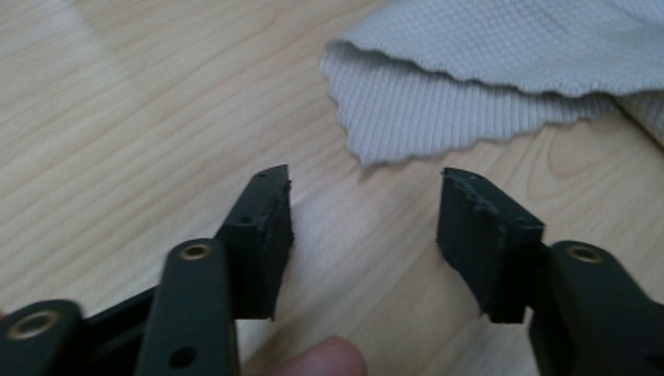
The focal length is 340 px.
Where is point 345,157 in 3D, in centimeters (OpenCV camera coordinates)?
(0.5, -1.1, 12.2)

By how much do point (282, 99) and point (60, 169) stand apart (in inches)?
3.24

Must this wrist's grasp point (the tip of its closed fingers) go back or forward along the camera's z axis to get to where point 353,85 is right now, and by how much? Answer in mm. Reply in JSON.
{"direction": "forward", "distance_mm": 25}

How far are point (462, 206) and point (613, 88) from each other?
0.09 meters

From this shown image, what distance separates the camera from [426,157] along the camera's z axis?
123 millimetres

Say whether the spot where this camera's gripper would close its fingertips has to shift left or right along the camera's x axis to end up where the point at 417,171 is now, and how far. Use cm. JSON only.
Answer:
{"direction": "right", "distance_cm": 2.0}

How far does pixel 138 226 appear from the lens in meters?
0.11

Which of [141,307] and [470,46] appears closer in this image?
[141,307]

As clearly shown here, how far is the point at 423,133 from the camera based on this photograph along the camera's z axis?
12.7 centimetres

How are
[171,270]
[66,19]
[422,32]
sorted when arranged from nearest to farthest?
1. [171,270]
2. [422,32]
3. [66,19]

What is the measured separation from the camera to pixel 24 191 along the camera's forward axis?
113 mm

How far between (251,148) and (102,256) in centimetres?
5.8

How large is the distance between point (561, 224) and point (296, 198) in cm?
8.9

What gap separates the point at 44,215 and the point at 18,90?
0.06 m

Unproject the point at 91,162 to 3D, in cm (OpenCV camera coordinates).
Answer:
(-8.4, -0.9, 11.9)

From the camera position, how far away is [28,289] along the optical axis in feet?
0.32

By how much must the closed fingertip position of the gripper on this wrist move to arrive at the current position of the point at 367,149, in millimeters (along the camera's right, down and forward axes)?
(3, -20, 11)

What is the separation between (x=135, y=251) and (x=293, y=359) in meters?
0.06

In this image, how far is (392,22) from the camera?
0.430 feet

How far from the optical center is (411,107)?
132 mm

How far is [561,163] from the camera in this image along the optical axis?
0.12m

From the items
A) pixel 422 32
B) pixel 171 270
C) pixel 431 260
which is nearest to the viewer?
pixel 171 270

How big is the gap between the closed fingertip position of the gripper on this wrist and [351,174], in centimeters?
1.3

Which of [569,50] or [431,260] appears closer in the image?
[431,260]

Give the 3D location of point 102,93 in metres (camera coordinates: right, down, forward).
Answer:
(-0.090, -0.037, 0.134)

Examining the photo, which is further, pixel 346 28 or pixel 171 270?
pixel 346 28

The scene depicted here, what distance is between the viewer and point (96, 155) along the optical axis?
0.12 metres
